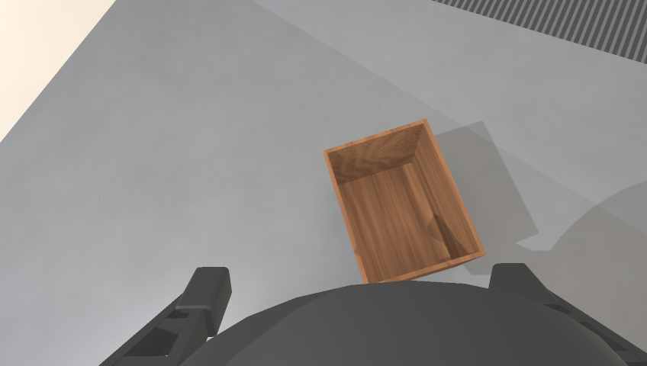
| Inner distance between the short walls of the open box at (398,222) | 7 cm |
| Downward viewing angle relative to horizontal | 70° |
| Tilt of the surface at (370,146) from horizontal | 90° |
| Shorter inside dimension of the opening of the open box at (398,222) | 5 cm |
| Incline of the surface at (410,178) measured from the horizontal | 0° |
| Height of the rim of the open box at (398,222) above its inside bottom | 6 cm |
